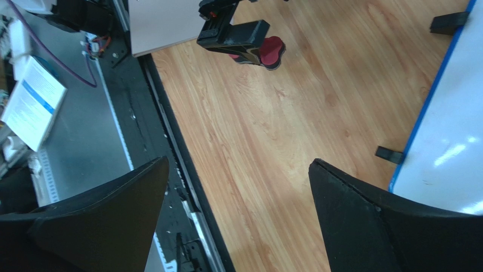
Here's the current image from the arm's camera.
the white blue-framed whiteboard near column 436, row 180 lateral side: right
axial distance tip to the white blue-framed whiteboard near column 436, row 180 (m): 0.035
